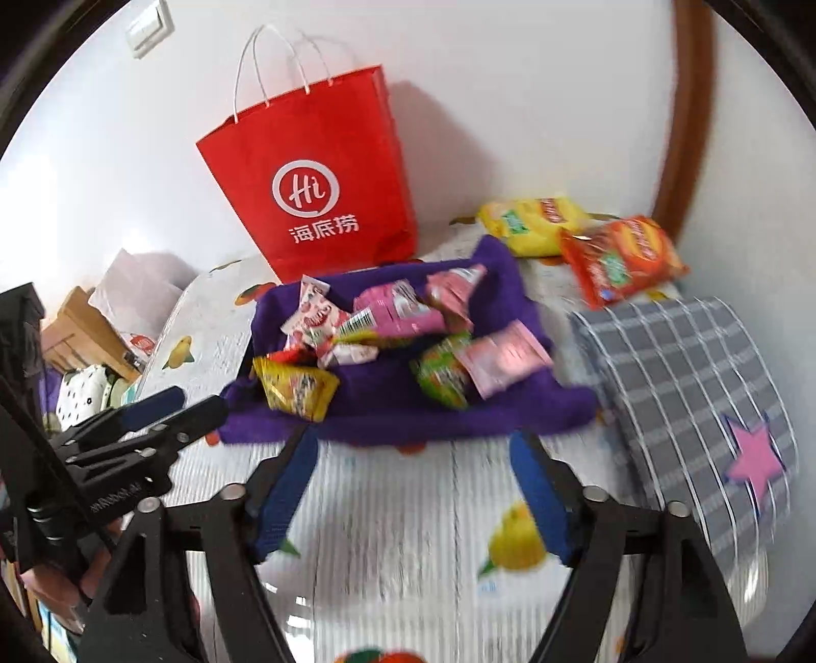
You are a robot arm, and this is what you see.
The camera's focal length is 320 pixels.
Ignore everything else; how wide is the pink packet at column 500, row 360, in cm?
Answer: 4.8 centimeters
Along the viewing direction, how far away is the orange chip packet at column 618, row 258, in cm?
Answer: 32.0 centimeters
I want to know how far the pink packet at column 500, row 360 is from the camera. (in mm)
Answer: 270 millimeters
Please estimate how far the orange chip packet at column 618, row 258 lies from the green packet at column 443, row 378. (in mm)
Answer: 272 millimeters
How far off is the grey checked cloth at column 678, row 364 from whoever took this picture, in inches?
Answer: 9.8 inches
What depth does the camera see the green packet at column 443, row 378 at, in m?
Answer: 0.265 meters
